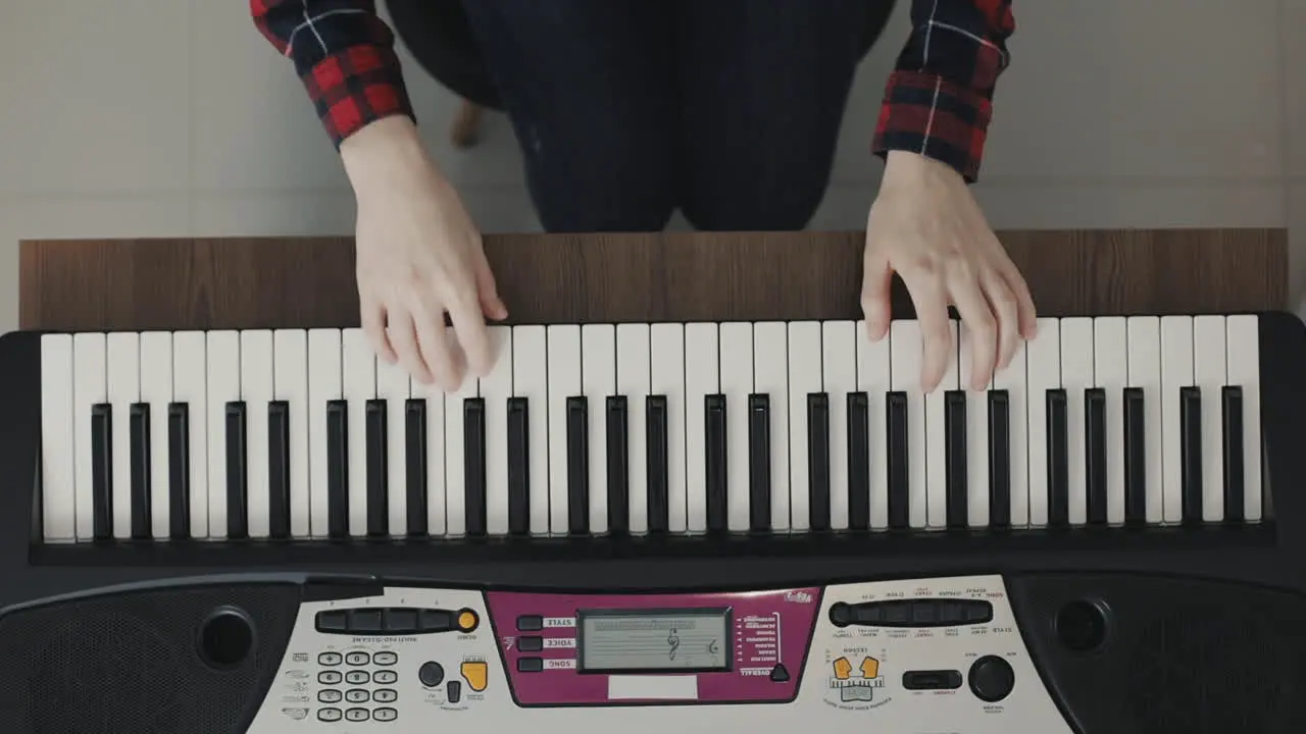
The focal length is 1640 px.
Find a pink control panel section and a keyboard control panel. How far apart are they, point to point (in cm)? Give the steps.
Pink control panel section: pixel (653, 644), depth ≈ 109.5 cm
Keyboard control panel: pixel (661, 661), depth ≈ 109.4 cm
Difference in the image plane ≈ 1.2 cm
Depth difference = 109.5 - 109.4 = 0.1 cm
Distance = sqrt(difference in the image plane^2 + depth difference^2) = sqrt(1.2^2 + 0.1^2) = 1.2 cm
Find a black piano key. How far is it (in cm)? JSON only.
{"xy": [518, 467], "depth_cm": 109.1}
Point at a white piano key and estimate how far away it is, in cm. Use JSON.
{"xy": [838, 408], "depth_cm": 109.6}
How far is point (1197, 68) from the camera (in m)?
1.448
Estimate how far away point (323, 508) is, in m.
1.097
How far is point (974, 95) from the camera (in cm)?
110.0
